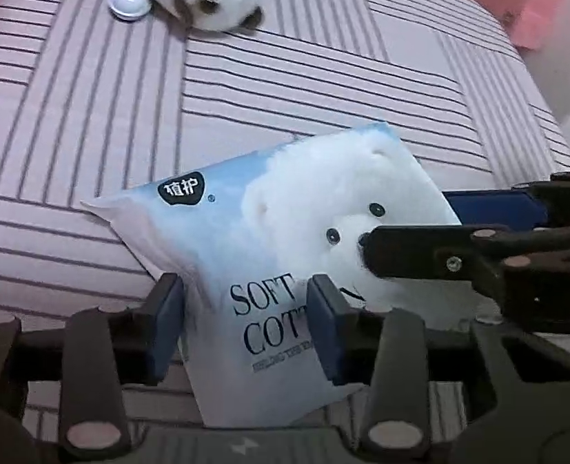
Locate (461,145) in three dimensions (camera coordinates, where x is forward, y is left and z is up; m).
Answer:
(0.291, -0.105, 0.049)

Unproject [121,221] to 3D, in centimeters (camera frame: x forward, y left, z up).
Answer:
(16.9, 5.5, 0.3)

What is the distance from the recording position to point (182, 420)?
0.531ft

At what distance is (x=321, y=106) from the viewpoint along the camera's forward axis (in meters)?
0.26

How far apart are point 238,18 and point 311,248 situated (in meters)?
0.14

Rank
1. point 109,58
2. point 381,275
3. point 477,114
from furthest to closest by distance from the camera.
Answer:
point 477,114 > point 109,58 > point 381,275

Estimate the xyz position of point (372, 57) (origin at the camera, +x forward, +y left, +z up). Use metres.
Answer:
(0.307, -0.056, 0.107)

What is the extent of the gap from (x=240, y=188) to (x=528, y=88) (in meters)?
0.30

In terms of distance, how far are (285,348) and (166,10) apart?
7.75 inches

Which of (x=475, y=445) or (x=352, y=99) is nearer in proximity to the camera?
(x=475, y=445)

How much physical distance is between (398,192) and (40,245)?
0.14 metres

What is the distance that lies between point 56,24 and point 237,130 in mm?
110

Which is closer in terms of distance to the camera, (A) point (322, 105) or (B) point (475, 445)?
(B) point (475, 445)

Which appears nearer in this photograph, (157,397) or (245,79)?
(157,397)

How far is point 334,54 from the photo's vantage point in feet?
0.96

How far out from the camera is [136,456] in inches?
2.21

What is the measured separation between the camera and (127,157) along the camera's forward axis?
204mm

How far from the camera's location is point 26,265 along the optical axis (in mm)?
165

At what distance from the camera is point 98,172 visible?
19.5 cm

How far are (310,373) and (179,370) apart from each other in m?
0.04

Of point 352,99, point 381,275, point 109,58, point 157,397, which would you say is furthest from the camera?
point 352,99

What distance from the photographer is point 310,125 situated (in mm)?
253

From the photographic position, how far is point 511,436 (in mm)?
60
